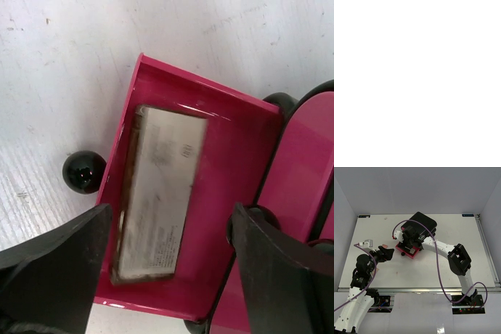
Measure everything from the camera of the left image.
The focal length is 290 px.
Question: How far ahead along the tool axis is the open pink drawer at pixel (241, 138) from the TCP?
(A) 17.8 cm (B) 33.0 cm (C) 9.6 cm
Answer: C

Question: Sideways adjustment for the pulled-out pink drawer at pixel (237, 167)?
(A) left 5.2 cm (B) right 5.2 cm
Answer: B

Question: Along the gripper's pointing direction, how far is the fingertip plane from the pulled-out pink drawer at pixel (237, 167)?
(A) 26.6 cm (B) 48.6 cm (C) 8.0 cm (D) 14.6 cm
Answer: C

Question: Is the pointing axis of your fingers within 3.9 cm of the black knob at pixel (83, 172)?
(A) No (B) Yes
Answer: A

